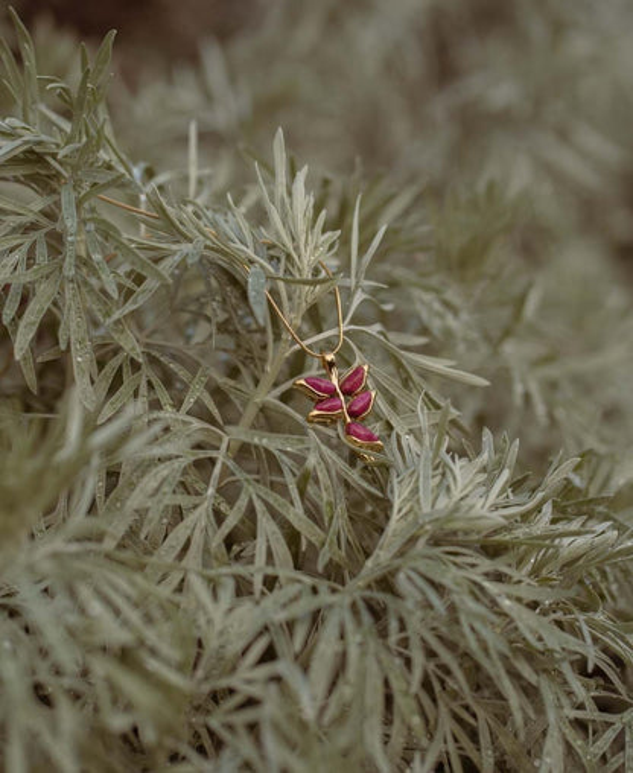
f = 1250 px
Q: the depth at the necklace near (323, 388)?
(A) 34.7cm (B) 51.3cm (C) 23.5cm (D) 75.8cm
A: (A)
